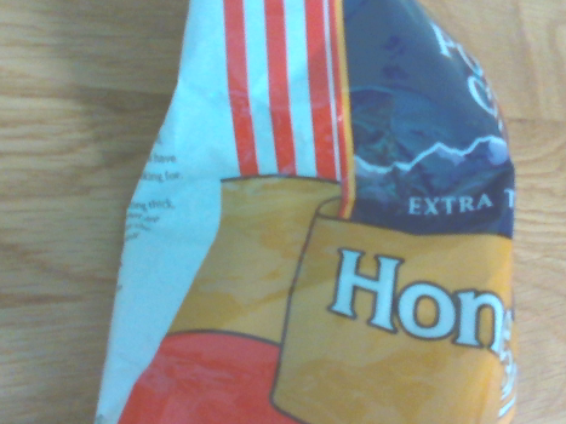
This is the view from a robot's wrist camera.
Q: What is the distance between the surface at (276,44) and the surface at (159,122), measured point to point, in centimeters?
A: roughly 4.6 centimeters
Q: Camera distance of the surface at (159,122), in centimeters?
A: I'd estimate 17.3 centimeters.
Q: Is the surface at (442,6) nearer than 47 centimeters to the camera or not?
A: Yep.
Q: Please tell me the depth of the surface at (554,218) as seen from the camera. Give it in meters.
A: The camera is 0.250 meters from the surface at (554,218).
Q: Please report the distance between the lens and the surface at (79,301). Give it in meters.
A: Depth: 0.151 meters.
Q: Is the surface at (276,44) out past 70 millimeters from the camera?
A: Yep.
